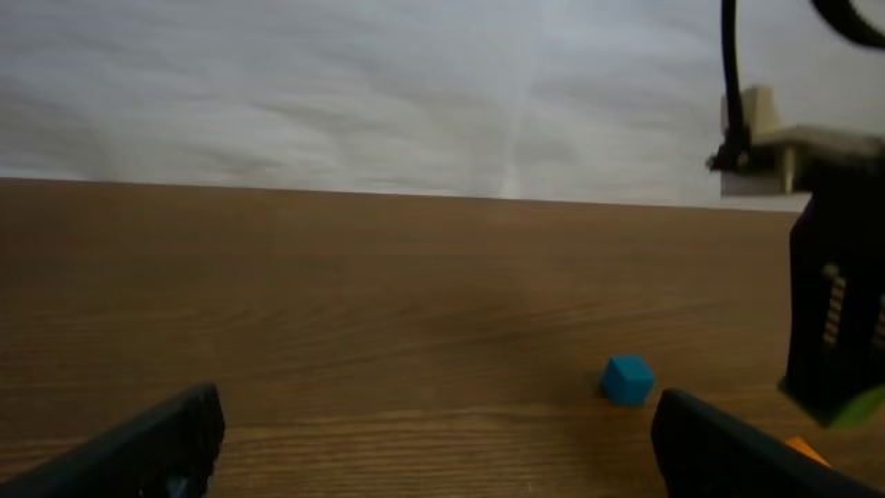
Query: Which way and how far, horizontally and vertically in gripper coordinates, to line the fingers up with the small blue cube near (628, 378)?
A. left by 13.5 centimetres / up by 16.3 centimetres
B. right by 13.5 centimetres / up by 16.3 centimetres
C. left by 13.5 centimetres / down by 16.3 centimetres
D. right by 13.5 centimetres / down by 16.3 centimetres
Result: D
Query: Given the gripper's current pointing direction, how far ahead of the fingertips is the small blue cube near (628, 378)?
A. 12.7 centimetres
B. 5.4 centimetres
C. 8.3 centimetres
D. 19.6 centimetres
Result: D
